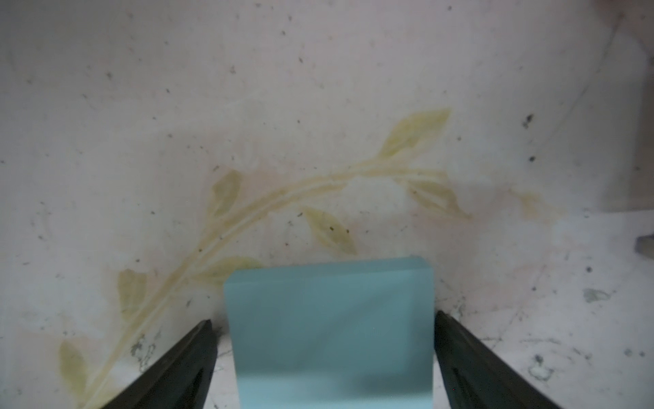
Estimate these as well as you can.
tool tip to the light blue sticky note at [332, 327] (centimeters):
1.1
